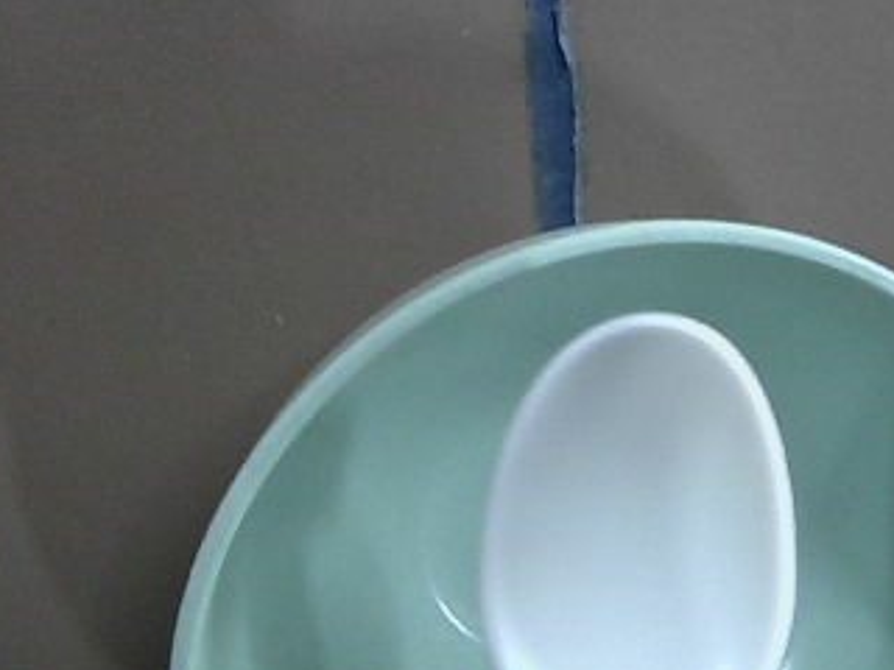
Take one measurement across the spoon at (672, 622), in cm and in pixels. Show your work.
Actual size ≈ 3.4 cm
Endpoints: (484, 622), (792, 622)
Apparent size = 792 − 484 = 308 px
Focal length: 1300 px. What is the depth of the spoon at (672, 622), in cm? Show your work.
Depth = focal length × actual size / apparent size = 1300 × 3.4 / 308 = 14.4 cm
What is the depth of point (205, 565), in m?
0.17
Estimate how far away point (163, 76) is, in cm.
20.6
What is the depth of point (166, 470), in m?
0.22
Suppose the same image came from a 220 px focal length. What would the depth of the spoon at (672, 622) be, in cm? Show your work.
Depth = focal length × actual size / apparent size = 220 × 3.4 / 308 = 2.4 cm
